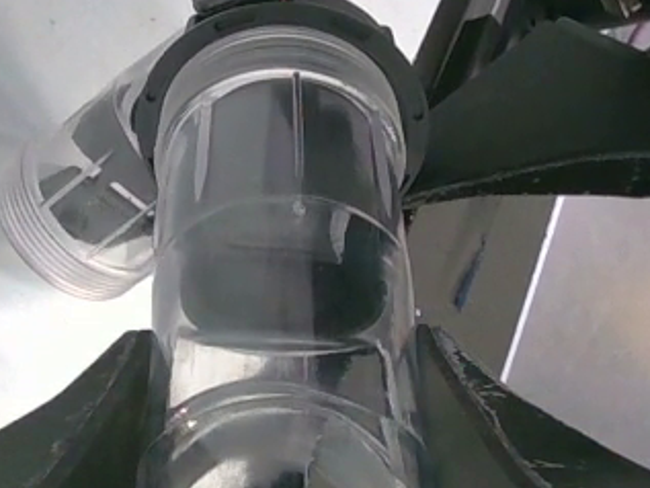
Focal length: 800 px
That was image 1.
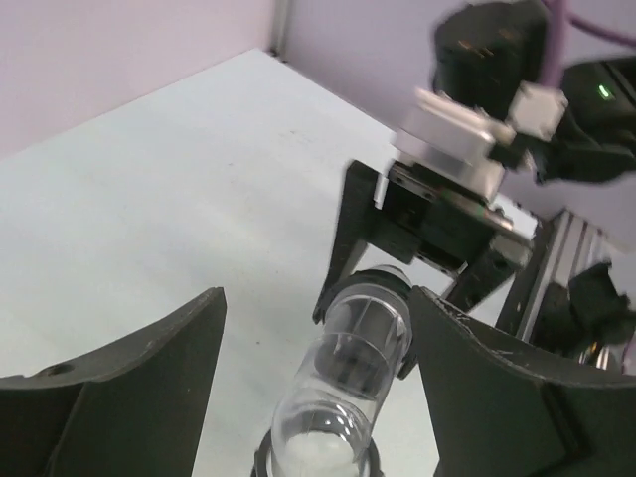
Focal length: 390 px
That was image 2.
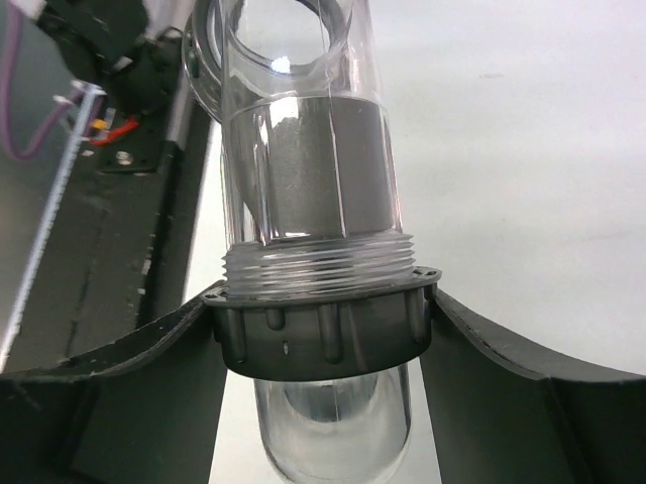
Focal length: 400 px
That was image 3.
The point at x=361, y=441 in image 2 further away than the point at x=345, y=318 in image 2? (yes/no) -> no
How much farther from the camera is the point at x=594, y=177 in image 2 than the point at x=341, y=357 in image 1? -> 13.5 centimetres
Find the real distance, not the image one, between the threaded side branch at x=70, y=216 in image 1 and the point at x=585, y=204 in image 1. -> about 43.7 centimetres
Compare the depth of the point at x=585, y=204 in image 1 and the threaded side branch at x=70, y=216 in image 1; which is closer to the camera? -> the threaded side branch at x=70, y=216 in image 1
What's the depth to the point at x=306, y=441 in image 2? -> about 17.3 centimetres
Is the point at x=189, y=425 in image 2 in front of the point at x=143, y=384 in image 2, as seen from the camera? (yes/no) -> no
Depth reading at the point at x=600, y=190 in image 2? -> about 73.0 centimetres
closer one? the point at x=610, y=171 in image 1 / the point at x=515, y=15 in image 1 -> the point at x=610, y=171 in image 1
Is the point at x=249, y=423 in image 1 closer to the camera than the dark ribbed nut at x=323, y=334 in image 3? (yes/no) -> no
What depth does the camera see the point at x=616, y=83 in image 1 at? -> about 18.1 centimetres
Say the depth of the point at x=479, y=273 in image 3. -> about 35.6 centimetres
